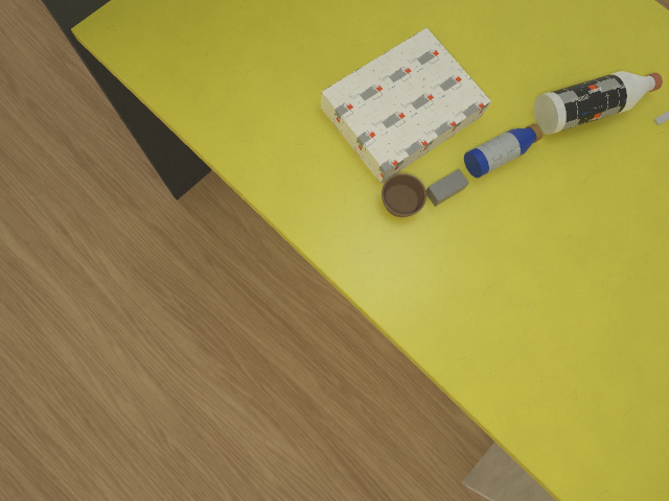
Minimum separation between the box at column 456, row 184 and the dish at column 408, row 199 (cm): 0.6 centimeters
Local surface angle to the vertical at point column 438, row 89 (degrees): 90 degrees
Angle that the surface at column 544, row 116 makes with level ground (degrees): 90 degrees
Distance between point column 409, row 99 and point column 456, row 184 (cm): 16.0 centimeters
